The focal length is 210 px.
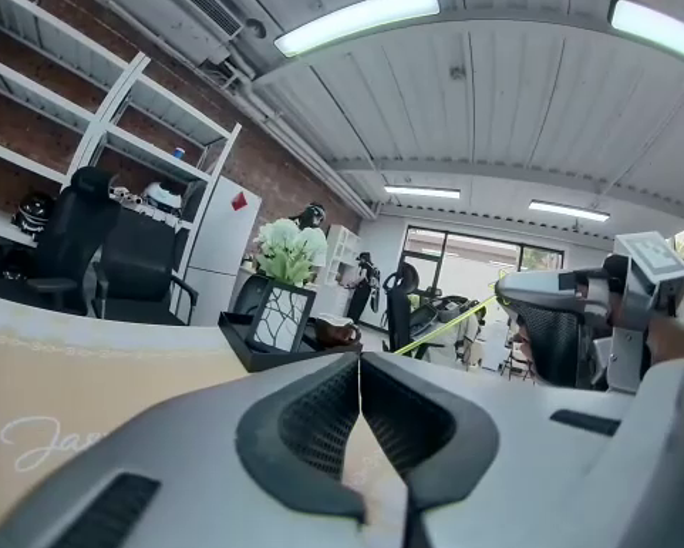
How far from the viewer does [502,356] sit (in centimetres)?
314.3

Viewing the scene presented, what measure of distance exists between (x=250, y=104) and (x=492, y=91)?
2.508 meters

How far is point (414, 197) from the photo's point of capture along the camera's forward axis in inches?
154.86

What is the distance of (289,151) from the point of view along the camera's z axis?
9.323 ft

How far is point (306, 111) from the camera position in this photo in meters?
2.351

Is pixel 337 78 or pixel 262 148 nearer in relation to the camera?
pixel 337 78

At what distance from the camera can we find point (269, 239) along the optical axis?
48.3cm

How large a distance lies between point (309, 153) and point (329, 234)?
1.667 metres

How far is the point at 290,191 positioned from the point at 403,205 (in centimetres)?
260.2

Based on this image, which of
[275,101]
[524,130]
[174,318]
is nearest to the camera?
[174,318]

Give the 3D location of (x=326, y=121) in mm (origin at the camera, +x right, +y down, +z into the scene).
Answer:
(-236, -2034, 2466)

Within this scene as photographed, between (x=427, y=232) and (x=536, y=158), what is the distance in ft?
9.018

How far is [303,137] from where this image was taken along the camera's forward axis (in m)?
2.960

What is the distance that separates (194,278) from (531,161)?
3.854 meters

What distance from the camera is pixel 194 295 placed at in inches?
44.97

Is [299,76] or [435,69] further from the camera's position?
[299,76]

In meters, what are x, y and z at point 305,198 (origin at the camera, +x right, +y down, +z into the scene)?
(-0.626, -1.245, 3.410)

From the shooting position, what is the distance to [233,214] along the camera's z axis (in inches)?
73.73

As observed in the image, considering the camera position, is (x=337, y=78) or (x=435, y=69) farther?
(x=337, y=78)

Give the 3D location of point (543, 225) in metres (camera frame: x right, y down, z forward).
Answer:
(3.882, -0.841, 3.083)

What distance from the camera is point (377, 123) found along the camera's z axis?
223.7 cm

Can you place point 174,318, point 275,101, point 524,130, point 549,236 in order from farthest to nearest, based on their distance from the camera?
point 549,236
point 275,101
point 524,130
point 174,318

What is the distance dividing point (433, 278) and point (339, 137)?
3203 millimetres
